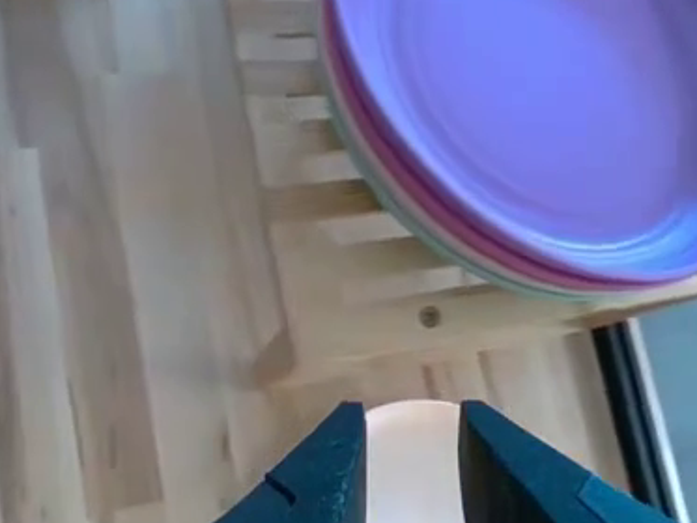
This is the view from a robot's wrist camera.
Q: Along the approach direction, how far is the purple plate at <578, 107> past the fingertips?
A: 156 mm
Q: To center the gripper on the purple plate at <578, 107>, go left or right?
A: right
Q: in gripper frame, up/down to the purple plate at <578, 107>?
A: up 52 mm
